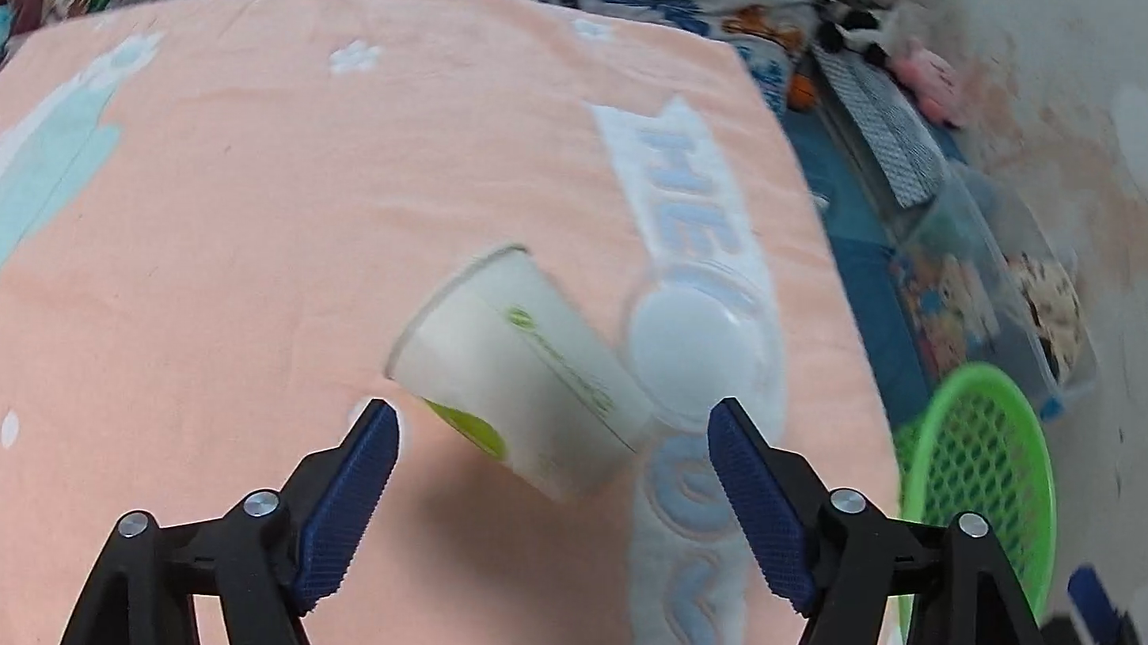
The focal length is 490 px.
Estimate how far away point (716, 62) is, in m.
0.409
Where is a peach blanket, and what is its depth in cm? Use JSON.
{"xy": [188, 248], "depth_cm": 20.8}
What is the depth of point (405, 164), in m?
0.268
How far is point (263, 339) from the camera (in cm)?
19.4
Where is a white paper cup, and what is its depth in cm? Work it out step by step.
Pixel: (500, 355)
Edges: (436, 292), (609, 475)
Size in pixels = sqrt((609 - 436)^2 + (475 - 292)^2) = 252 px
Real size: about 8.2 cm
Depth = focal length * real size / size in pixels = 490 * 8.2 / 252 = 15.9 cm
